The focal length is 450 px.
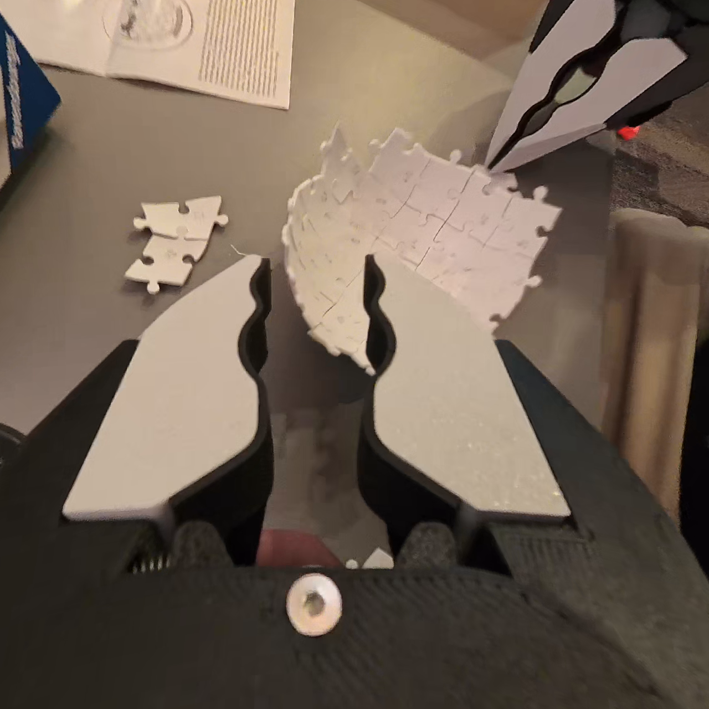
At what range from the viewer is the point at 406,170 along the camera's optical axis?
8.88 inches

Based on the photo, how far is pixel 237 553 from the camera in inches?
7.75

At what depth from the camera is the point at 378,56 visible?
27.6 centimetres

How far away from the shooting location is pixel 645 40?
0.699 ft

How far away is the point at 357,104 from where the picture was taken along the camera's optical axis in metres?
0.263

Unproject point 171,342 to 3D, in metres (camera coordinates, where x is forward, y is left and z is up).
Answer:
(0.089, 0.038, 0.003)

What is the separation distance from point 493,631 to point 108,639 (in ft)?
0.132

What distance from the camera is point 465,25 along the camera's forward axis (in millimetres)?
306

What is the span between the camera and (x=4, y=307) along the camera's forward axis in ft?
0.606

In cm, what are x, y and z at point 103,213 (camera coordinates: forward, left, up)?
(20.5, 12.7, 7.2)

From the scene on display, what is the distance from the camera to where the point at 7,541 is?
0.192 ft

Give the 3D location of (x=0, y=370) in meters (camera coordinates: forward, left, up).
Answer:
(0.181, 0.153, -0.005)

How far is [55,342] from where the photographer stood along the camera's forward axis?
0.189 meters
